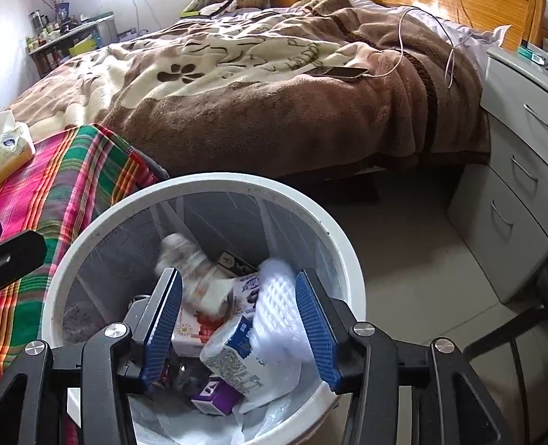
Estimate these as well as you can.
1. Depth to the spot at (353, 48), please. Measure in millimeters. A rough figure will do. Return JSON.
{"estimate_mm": 662}
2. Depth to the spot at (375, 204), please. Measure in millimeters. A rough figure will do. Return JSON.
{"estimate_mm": 909}
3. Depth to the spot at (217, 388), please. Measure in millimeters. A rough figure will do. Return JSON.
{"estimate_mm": 206}
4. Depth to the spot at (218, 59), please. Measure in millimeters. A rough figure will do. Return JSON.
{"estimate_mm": 667}
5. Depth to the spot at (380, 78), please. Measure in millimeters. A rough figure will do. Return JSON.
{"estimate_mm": 521}
